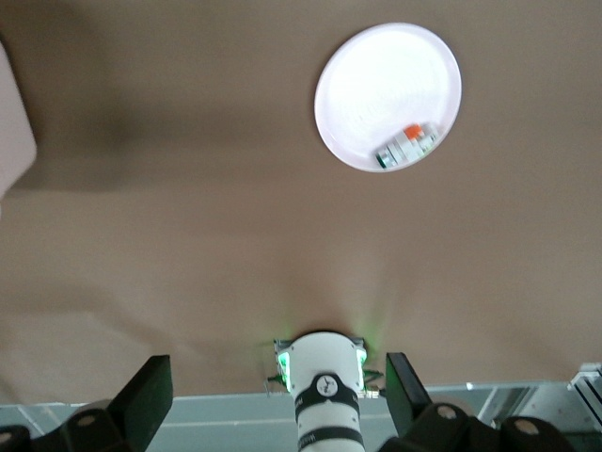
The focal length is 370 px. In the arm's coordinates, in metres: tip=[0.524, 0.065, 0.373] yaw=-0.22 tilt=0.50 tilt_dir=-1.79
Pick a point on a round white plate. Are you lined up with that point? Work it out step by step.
Round white plate: at (391, 79)
Where the gripper would land: (289, 104)
Gap right in the picture ~ 0.131 m
Gap up in the picture ~ 0.030 m
Picture right, in the arm's axes = (cos(yaw), sin(yaw)) = (cos(-0.22), sin(-0.22)) = (0.976, -0.218)
Picture up, in the arm's axes = (-sin(yaw), cos(yaw)) = (0.218, 0.976)
Move = gap right * picture right + gap up * picture up = 0.131 * (0.976, -0.218) + 0.030 * (0.218, 0.976) = (0.134, 0.001) m
Goal = tip + move = (0.524, 0.065) + (0.134, 0.001) = (0.658, 0.066) m
Length of the move = sqrt(0.134**2 + 0.001**2) = 0.134 m
Lined up (within 0.02 m)? 0.134 >= 0.02, so no
